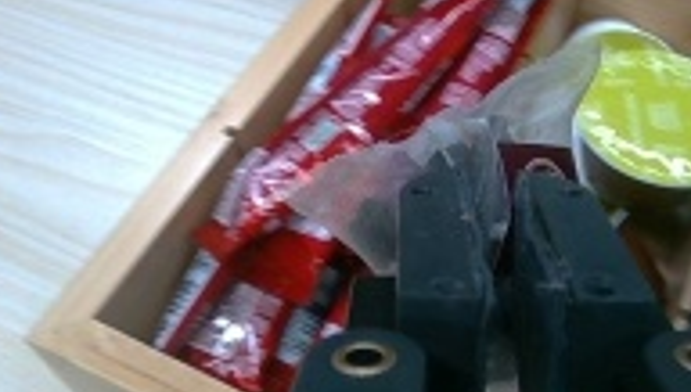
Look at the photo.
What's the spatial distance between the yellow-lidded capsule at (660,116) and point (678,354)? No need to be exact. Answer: 170 mm
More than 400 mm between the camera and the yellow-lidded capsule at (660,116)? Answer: no
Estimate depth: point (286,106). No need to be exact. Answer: 259 mm
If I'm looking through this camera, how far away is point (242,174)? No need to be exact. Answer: 228 mm
